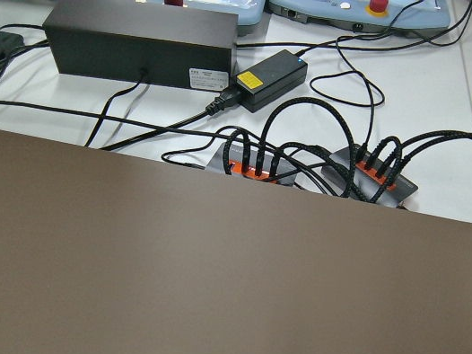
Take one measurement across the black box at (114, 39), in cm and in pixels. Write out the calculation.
Real span ~ 21.7 cm
Edge pixels: (46, 31), (235, 53)
Span in pixels = sqrt((235 - 46)**2 + (53 - 31)**2) = 190 px
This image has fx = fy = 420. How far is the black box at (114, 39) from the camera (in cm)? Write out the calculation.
Depth = focal length * real span / span in pixels = 420 * 21.7 / 190 = 48.0 cm
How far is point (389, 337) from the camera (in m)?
0.305
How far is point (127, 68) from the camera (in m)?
0.515
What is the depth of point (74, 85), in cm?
51.4
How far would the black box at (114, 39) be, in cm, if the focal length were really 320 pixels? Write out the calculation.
Depth = focal length * real span / span in pixels = 320 * 21.7 / 190 = 36.5 cm
